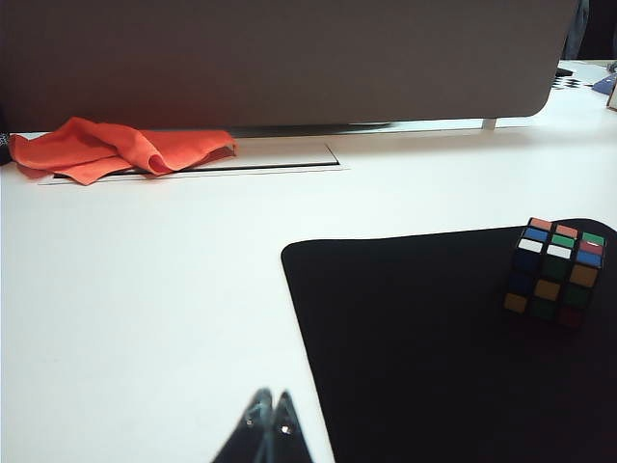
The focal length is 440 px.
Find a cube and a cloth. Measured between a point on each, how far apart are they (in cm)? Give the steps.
Cube: pixel (557, 259), depth: about 31.9 cm
Cloth: pixel (87, 149), depth: about 61.7 cm
Offset across the image: about 51.5 cm
Depth offset = 61.7 - 31.9 = 29.8 cm
Straight-line distance = sqrt(offset across the image^2 + depth offset^2) = sqrt(51.5^2 + 29.8^2) = 59.5 cm
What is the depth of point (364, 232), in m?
0.463
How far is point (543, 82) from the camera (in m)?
0.767
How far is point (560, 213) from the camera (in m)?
0.516
